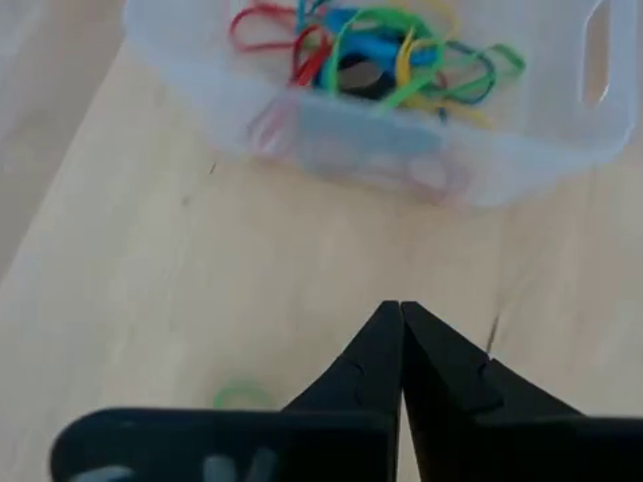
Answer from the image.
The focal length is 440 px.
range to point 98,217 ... 22.3 cm.
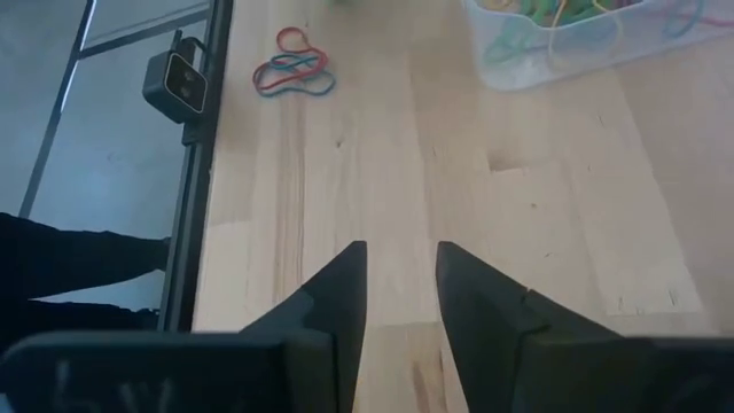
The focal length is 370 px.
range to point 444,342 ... 22.6 cm.
